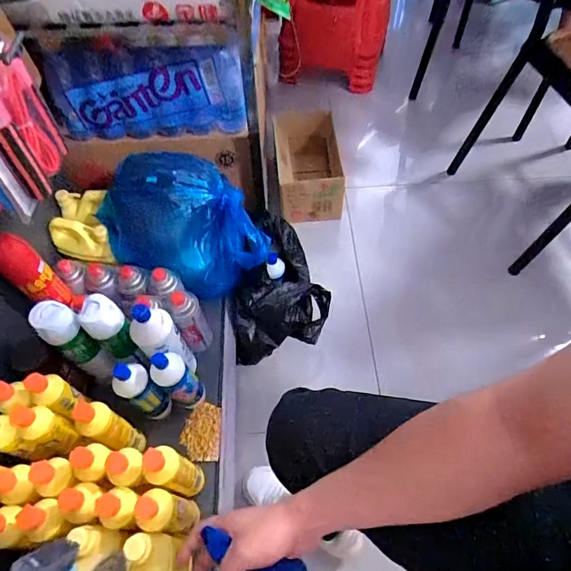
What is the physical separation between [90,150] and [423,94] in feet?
5.770

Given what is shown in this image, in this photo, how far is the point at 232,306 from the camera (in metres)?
0.927

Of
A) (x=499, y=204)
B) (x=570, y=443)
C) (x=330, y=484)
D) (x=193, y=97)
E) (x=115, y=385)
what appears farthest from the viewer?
(x=499, y=204)

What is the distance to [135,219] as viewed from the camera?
794mm

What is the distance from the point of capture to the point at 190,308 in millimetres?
788

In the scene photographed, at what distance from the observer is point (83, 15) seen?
2.346 ft

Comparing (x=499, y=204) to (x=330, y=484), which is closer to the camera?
(x=330, y=484)

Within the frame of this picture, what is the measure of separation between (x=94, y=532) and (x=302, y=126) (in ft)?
4.051

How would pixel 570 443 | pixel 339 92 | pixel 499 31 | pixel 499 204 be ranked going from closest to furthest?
pixel 570 443 < pixel 499 204 < pixel 339 92 < pixel 499 31

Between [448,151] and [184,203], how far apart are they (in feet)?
3.593

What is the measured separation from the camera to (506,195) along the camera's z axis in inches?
56.85

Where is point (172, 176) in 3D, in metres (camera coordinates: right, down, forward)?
(-0.221, -0.212, 0.801)

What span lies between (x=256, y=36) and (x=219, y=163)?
16.13 inches

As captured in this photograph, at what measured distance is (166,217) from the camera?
797 mm

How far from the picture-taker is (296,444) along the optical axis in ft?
1.679

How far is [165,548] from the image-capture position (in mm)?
587

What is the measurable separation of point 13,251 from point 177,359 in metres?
0.330

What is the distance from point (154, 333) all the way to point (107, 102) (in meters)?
0.526

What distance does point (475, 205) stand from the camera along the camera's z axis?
1450mm

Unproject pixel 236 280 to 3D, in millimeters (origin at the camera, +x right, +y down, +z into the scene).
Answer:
(-109, -12, 917)

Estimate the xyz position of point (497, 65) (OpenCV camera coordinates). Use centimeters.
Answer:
(113.2, -117.2, 219.0)

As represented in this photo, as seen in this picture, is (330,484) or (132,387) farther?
(132,387)

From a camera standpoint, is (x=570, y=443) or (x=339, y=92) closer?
(x=570, y=443)
